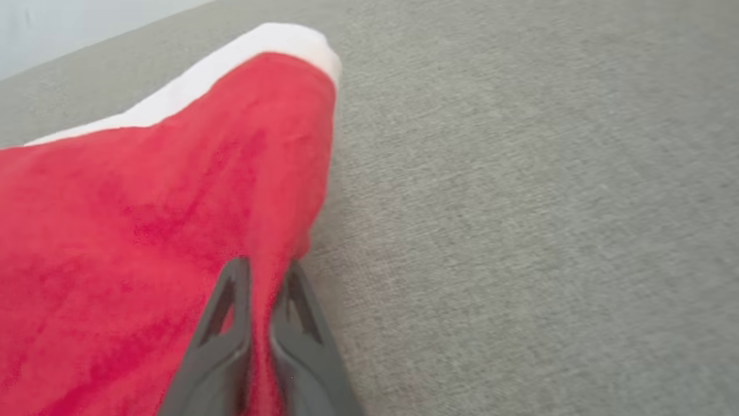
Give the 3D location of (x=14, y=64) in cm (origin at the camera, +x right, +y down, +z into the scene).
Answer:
(-37.6, -15.8, 47.1)

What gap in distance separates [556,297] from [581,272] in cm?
1.2

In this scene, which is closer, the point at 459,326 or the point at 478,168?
the point at 459,326

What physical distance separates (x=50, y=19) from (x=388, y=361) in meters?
0.525

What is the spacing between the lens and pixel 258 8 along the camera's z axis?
327 millimetres

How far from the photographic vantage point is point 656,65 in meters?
0.218

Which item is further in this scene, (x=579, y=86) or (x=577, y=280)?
(x=579, y=86)

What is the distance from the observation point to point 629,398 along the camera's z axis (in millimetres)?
127

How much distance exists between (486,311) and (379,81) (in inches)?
4.94

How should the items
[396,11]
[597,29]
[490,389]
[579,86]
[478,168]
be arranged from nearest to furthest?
[490,389] < [478,168] < [579,86] < [597,29] < [396,11]

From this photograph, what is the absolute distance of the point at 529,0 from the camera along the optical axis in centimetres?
26.9

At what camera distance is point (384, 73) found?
0.235 metres

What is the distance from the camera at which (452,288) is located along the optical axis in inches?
5.98

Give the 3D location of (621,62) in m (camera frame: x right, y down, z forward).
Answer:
(0.101, -0.059, 0.222)

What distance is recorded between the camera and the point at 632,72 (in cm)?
21.6

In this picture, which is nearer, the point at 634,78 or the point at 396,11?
the point at 634,78

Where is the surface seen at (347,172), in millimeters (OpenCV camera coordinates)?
(-9, -14, 190)

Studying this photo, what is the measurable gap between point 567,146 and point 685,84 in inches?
2.30

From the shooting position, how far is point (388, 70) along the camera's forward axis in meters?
0.237

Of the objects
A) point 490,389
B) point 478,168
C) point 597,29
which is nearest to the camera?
point 490,389

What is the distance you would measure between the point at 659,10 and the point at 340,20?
151 mm

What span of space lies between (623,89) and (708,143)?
0.038 metres

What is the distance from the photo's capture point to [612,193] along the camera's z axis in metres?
0.172
